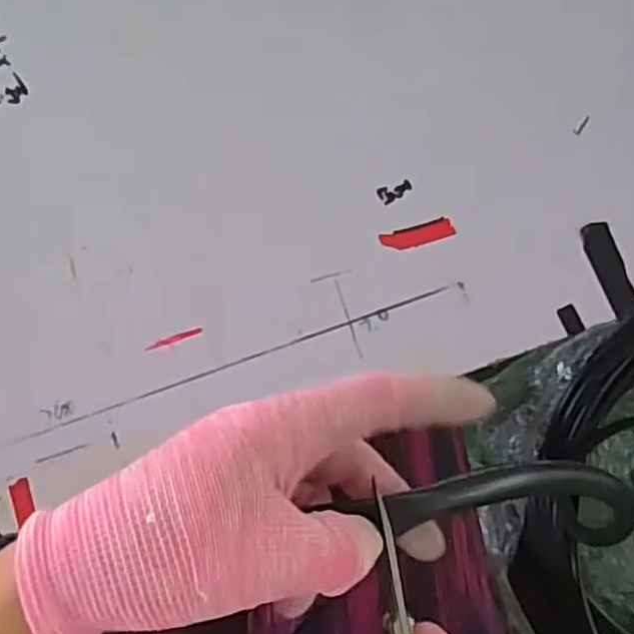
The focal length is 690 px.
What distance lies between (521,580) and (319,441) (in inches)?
31.99

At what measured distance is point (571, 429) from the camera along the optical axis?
0.883 m

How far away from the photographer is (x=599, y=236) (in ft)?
1.156

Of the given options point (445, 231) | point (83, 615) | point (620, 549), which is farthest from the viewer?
point (620, 549)

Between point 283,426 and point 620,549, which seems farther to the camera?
point 620,549

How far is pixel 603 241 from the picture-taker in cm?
35.2

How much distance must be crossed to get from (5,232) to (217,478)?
332 mm

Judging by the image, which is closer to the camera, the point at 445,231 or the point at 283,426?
the point at 283,426

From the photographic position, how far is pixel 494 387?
3.267 feet

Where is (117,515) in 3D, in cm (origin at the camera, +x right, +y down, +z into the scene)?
(-6.3, 6.3, 21.7)

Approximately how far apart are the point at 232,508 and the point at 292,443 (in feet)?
0.099

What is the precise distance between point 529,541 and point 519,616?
111mm

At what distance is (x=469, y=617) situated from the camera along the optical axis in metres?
0.411

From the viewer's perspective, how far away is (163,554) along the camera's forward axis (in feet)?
0.694

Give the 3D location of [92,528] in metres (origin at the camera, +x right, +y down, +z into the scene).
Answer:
(-0.071, 0.067, 0.216)

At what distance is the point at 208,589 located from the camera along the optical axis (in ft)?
0.690

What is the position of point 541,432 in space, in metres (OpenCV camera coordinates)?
(0.292, 0.151, 0.895)

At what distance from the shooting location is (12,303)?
1.601 ft

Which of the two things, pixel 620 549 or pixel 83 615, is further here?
pixel 620 549

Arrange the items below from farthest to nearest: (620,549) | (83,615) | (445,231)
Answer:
(620,549) → (445,231) → (83,615)

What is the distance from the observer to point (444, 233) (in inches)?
14.09

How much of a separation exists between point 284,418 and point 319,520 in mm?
35

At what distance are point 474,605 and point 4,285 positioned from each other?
37.7 cm
